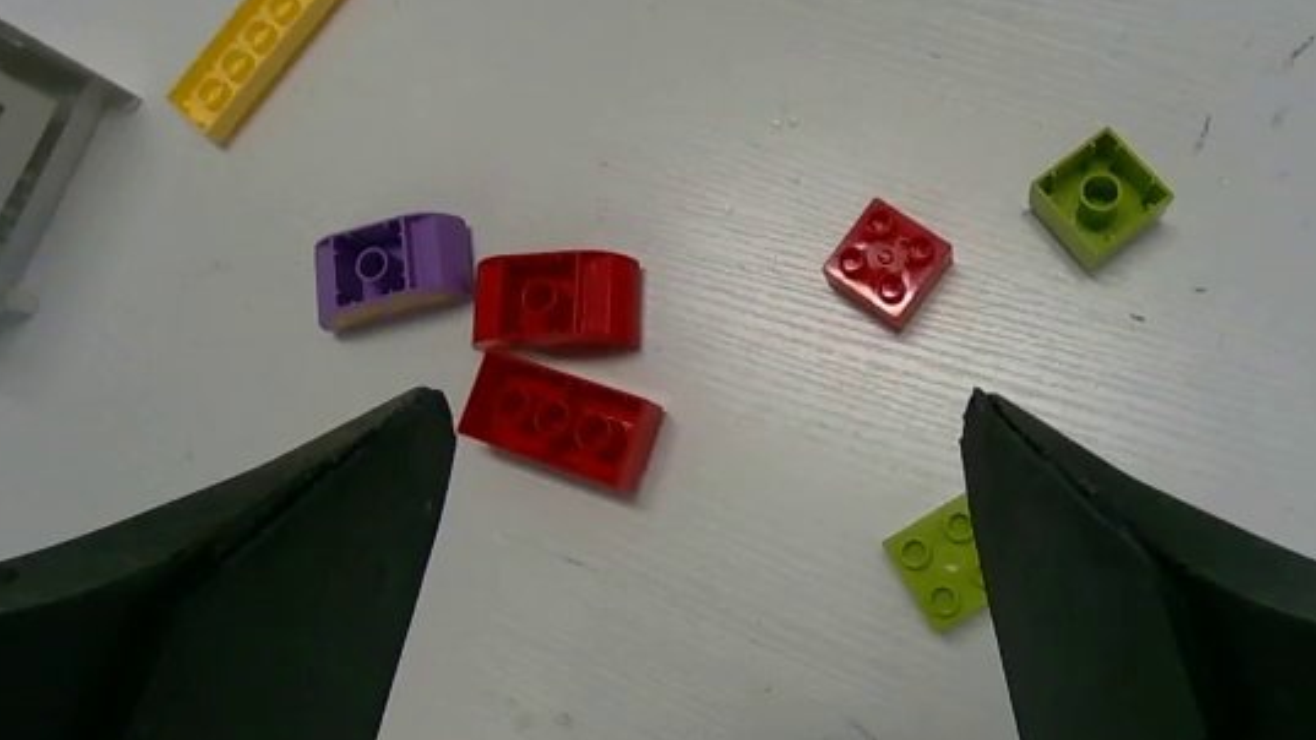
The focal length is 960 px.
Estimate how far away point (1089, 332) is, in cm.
32.0
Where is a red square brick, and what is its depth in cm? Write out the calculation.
Location: (888, 263)
Edges: (858, 306), (916, 224)
Size in the image = √((916 − 858)² + (306 − 224)²) = 100 px
Physical size ≈ 3.3 cm
Depth = focal length × physical size ÷ size in the image = 960 × 3.3 ÷ 100 = 31.7 cm
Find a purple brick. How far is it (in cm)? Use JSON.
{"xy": [393, 268], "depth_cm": 36.4}
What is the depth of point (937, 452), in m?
0.321
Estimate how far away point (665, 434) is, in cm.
34.3
